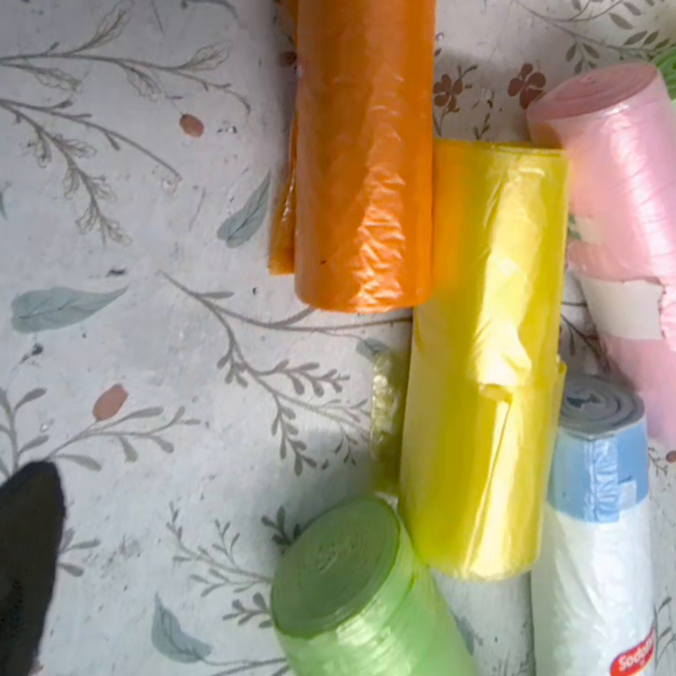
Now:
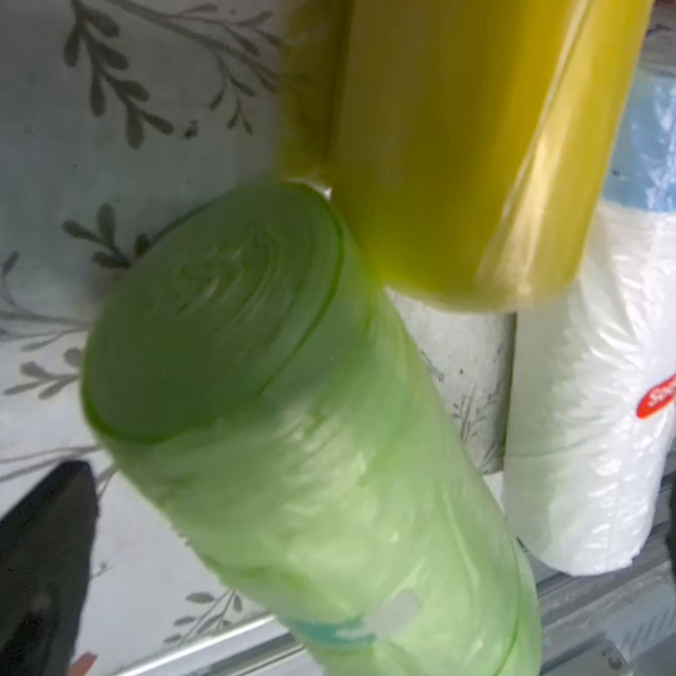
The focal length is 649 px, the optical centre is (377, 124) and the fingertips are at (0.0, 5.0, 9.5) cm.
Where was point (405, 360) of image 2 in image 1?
[435, 607]
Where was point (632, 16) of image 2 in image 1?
[537, 419]
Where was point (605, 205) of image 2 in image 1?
[561, 516]
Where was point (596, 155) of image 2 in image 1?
[530, 491]
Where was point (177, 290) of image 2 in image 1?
[317, 559]
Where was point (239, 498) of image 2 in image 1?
out of view
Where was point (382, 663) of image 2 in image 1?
out of view
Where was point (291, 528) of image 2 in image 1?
out of view
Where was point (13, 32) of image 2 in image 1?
[252, 421]
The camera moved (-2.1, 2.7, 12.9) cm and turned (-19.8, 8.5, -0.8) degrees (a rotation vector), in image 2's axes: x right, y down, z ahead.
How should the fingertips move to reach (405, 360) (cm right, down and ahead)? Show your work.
Match in image 1: (435, 607)
Lens distortion: small
Corrected for the turn = (435, 607) rotated by (19.8, -8.5, 0.8) degrees = (332, 320)
Shift in x = 332 - 405 = -73 px
Pixels from centre = 332 - 377 = -45 px
Depth = (focal length · move right - pixels from centre · move ahead) / shift = (649 · (-2.1) - (-45) · 12.9) / (-73) = (-1362.9 - (-580.5)) / (-73) = -782.4 / (-73) = 10.7 cm
Right of the camera ≈ 0.5 cm
Down from the camera ≈ 3.7 cm
From the fingertips = (right, down, depth) - fingertips = (0.5, 3.7, 10.7) - (0.0, 5.0, 9.5) = (0.5, -1.3, 1.2) cm
Between the fingers? no
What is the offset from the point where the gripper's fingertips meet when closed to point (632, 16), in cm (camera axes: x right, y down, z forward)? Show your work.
Match in image 1: (537, 419)
Lens distortion: small
Corrected for the turn = (537, 419) rotated by (19.8, -8.5, 0.8) degrees = (425, 174)
Shift in x = 425 - 632 = -207 px
Pixels from centre = 425 - 377 = 48 px
Depth = (focal length · move right - pixels from centre · move ahead) / shift = (649 · (-2.1) - 48 · 12.9) / (-207) = (-1362.9 - 619.2) / (-207) = -1982.1 / (-207) = 9.6 cm
Right of the camera = (x - centre x) · depth / focal length = (632 - 377) · 9.6 / 649 = 3.8 cm
Down from the camera = (y - centre y) · depth / focal length = (16 - 124) · 9.6 / 649 = -1.6 cm
From the fingertips = (right, down, depth) - fingertips = (3.8, -1.6, 9.6) - (0.0, 5.0, 9.5) = (3.8, -6.6, 0.1) cm
Between the fingers? no
